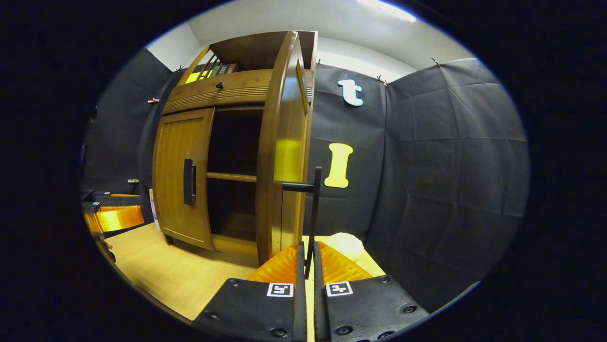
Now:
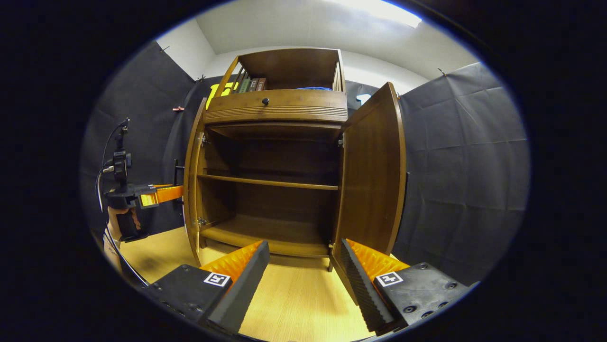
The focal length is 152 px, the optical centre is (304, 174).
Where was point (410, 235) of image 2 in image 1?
[393, 233]
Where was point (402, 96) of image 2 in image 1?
[390, 84]
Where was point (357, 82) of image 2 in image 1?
[341, 68]
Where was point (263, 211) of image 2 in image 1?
[230, 205]
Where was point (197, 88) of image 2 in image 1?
[173, 79]
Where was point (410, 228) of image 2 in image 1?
[394, 225]
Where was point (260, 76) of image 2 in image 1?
[231, 62]
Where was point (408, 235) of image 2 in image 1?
[390, 233]
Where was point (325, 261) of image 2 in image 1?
hidden
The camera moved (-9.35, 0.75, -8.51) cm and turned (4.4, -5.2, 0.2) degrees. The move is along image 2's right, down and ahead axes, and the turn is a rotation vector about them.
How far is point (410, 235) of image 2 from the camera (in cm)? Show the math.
Match in image 1: (393, 233)
Lens distortion: too large to triangulate
Depth by eye: about 81.8 cm
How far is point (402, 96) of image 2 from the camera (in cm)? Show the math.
Match in image 1: (390, 84)
Lens distortion: too large to triangulate
Depth by eye: about 100.0 cm
